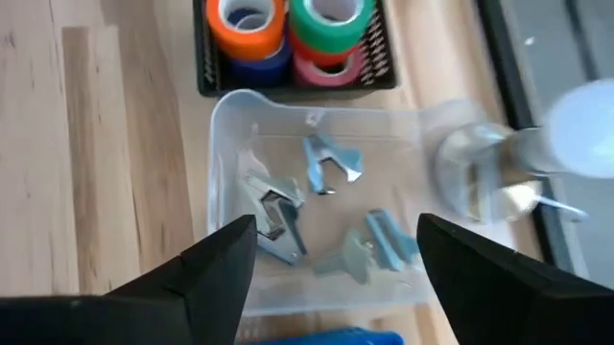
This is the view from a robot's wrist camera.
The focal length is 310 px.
fingertips—the staple removers located at (273, 222) distance? Answer in inches.
5.7
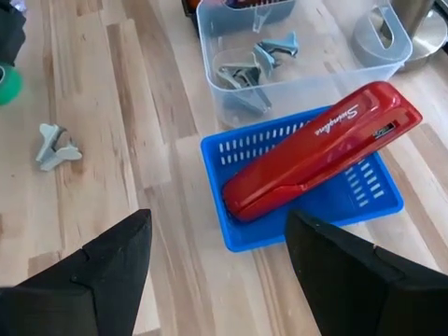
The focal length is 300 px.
fingertips—the red stapler located at (319, 149) distance? Answer in inches.
6.0
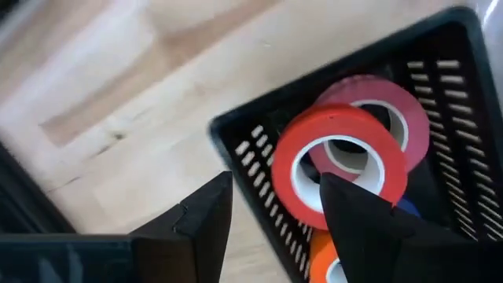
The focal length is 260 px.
fingertips—the red-orange tape roll located at (338, 157) distance? Answer in inches.
2.0
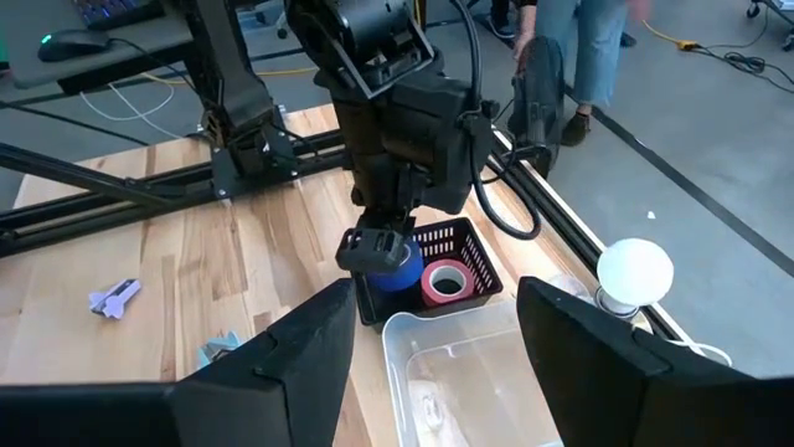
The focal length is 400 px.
fingertips—the basket located at (478, 268) distance? Answer in inches.
14.7
